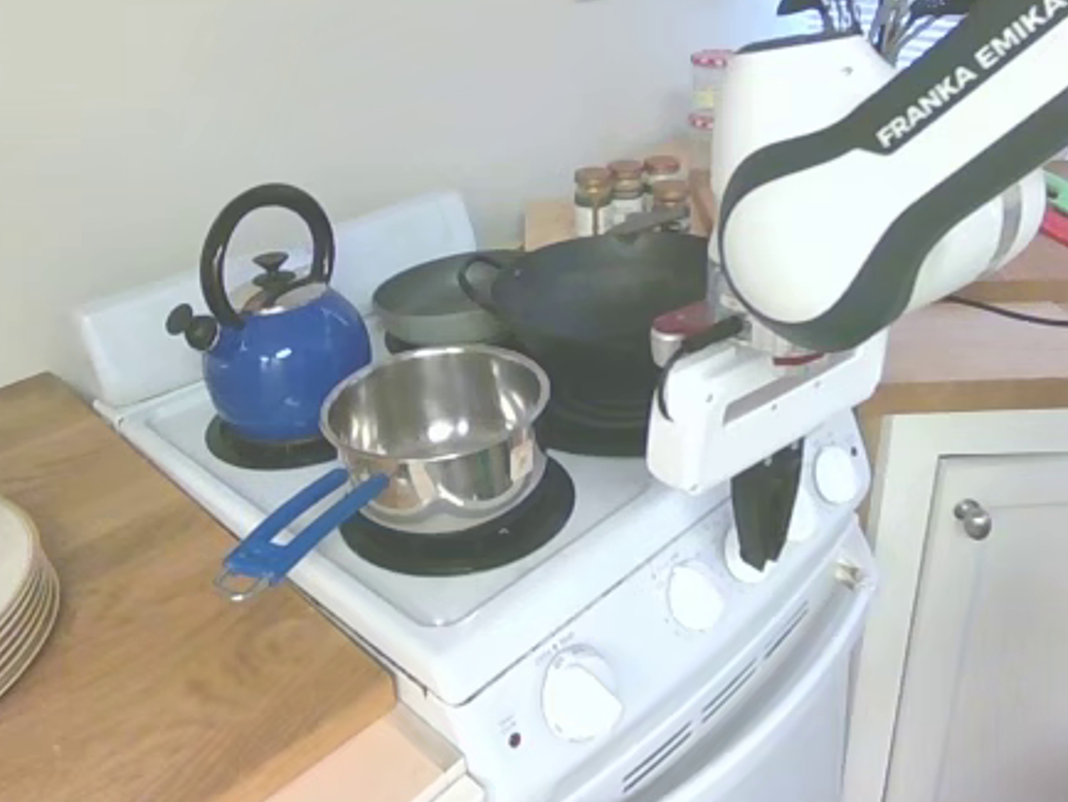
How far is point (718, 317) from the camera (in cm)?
58.3
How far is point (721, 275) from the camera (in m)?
0.573
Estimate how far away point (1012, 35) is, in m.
0.354
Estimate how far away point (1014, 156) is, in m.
0.363
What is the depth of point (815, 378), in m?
0.613
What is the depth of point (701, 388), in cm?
54.5
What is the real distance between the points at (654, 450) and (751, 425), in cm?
6.2
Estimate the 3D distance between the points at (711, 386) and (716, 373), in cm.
0.8
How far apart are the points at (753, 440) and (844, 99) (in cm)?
20.9
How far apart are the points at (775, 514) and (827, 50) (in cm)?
30.4
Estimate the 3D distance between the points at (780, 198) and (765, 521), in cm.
28.8
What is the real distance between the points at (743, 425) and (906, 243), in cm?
20.8
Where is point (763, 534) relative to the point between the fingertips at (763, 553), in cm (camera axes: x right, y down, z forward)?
-0.7, -2.0, -2.5
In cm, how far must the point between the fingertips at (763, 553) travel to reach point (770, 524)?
3.6
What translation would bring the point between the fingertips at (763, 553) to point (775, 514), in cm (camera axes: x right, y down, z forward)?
0.1, -3.3, -2.4
